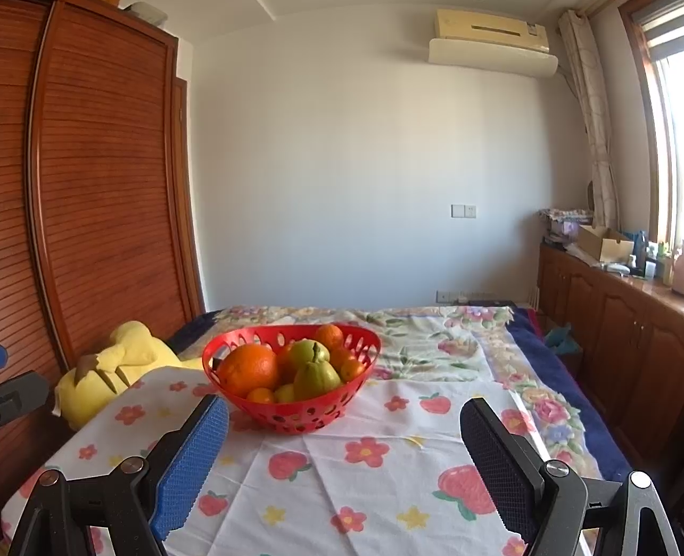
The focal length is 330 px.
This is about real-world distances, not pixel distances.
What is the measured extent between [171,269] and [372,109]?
157.2 centimetres

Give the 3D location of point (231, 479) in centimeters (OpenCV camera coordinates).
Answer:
(-13.0, 23.1, 31.3)

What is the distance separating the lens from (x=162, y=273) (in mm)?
1225

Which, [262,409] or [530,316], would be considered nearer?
[262,409]

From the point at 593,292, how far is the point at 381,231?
1.390 meters

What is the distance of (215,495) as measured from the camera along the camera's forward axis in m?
0.287

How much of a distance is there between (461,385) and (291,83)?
86.36 inches

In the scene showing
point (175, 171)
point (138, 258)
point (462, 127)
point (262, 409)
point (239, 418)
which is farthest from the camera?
point (462, 127)

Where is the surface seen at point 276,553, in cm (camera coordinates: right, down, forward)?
(-6.2, 25.2, 22.0)

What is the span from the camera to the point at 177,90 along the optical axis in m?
1.887

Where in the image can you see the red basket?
[292, 377]

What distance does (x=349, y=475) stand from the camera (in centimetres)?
32.4

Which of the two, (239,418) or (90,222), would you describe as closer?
(239,418)

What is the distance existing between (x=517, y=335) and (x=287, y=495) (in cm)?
120.6

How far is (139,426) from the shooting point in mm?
393

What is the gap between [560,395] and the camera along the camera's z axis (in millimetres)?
789

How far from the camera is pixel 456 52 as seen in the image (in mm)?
1610

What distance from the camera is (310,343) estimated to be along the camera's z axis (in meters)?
0.428
